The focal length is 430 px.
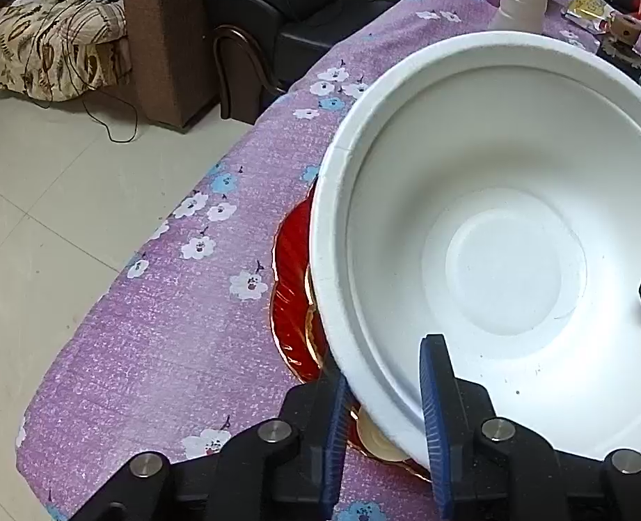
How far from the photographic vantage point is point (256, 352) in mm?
219

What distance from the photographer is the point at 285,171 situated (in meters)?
0.289

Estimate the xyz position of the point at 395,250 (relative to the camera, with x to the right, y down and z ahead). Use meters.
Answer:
(0.026, -0.003, 0.146)

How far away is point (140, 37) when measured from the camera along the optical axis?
1162 millimetres

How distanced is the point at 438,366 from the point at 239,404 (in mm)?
131

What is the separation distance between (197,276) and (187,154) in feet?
4.282

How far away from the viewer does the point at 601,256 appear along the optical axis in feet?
0.487

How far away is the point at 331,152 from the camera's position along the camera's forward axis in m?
0.120

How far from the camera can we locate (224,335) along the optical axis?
22.3 centimetres

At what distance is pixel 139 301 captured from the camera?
235 millimetres

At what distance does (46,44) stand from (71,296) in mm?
1069

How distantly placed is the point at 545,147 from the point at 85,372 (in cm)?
25.3

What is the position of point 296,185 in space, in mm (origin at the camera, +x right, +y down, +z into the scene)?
(-17, -49, 281)

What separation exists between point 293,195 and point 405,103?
0.153m

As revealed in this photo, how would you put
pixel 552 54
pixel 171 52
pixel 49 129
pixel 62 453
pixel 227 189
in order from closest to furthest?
1. pixel 552 54
2. pixel 62 453
3. pixel 227 189
4. pixel 171 52
5. pixel 49 129

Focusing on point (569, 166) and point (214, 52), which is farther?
point (214, 52)

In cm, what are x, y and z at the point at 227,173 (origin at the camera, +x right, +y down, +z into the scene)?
(-6.5, -6.0, 29.1)

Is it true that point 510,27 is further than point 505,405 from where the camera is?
Yes

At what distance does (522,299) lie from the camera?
152mm

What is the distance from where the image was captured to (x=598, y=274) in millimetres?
148

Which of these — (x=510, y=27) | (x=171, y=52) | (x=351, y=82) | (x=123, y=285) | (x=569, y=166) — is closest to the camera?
(x=569, y=166)

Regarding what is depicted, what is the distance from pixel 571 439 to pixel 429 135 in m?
0.119

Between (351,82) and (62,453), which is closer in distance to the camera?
(62,453)
